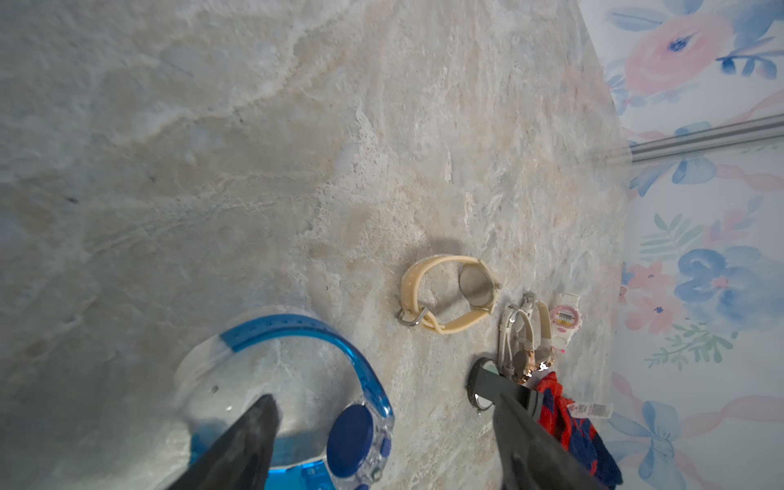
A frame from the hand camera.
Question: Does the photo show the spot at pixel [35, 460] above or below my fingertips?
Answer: below

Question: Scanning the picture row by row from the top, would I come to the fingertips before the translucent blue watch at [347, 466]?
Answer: yes

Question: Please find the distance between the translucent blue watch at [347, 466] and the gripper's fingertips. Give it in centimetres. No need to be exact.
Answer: 5

